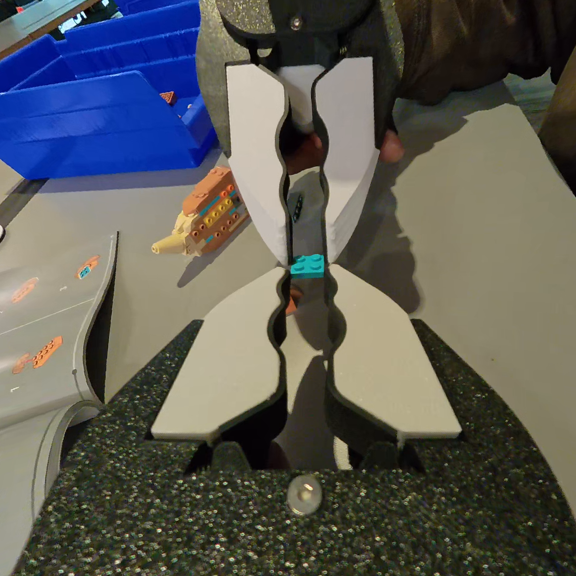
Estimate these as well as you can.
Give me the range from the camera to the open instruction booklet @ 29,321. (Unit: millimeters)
About 254 millimeters from the camera.
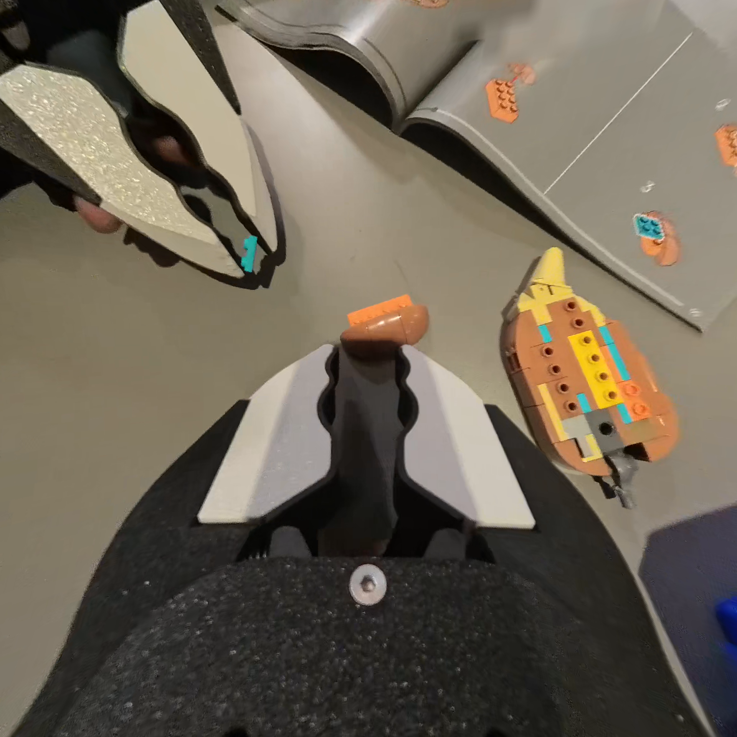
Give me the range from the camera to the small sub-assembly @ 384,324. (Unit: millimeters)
About 146 millimeters from the camera.
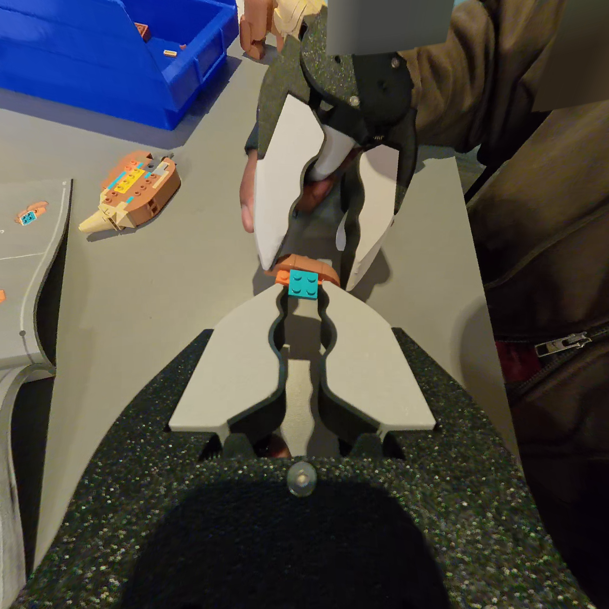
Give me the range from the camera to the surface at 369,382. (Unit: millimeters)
About 74 millimeters from the camera.
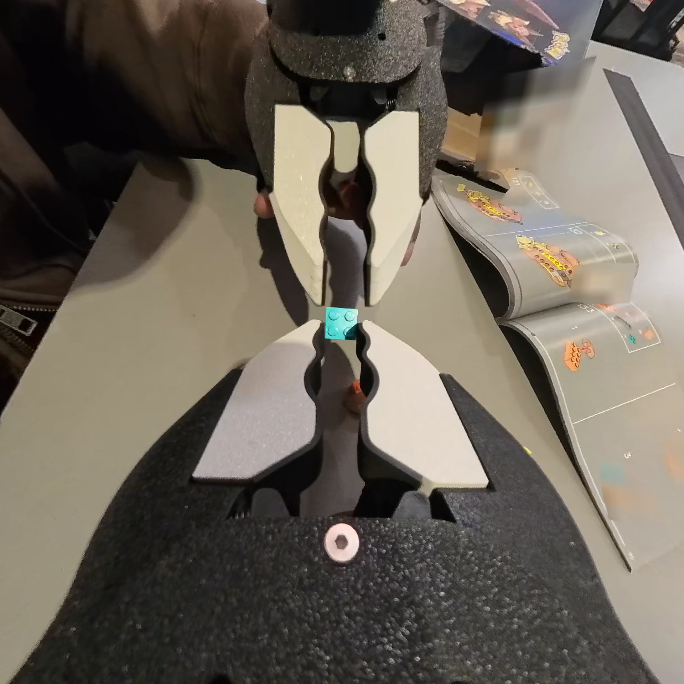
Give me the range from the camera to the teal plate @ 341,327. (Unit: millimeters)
About 145 millimeters from the camera.
